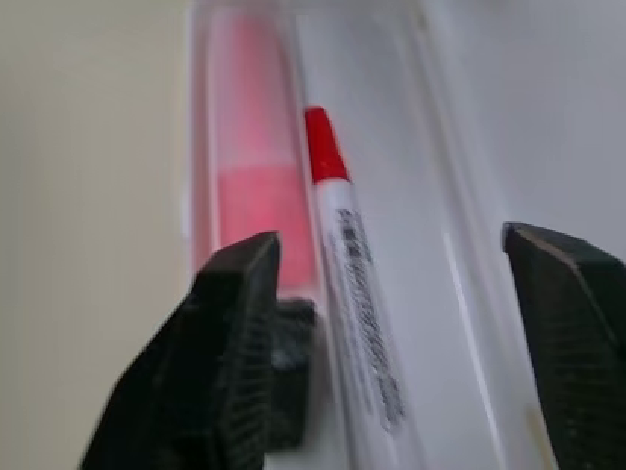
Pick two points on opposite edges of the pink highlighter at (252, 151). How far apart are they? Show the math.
Actual span ≈ 2.9 cm
Edge pixels: (210, 156), (299, 146)
Span in the image = √((299 − 210)² + (156 − 146)²) = 90 px
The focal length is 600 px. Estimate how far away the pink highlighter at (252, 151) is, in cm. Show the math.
Distance = focal length × actual span / span in the image = 600 × 2.9 / 90 = 19.3 cm
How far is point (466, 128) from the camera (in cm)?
20.1
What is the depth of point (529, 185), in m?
0.18
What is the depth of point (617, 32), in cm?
16.2
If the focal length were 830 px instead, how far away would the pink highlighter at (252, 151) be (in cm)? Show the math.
Distance = focal length × actual span / span in the image = 830 × 2.9 / 90 = 26.7 cm
